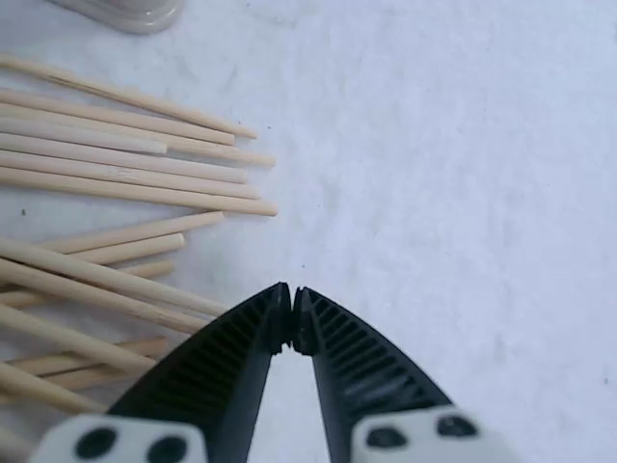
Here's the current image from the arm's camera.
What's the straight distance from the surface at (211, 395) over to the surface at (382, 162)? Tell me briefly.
About 12.9 centimetres apart.
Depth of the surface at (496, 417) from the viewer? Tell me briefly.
Estimated at 17.7 centimetres.
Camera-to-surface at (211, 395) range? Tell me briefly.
Around 8.7 centimetres.
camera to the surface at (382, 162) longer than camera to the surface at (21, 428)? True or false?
True
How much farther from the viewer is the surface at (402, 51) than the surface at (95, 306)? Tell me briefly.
7.0 centimetres more distance.
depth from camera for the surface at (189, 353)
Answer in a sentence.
It's about 10.1 centimetres away.
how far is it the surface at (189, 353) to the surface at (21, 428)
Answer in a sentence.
It's about 6.6 centimetres.
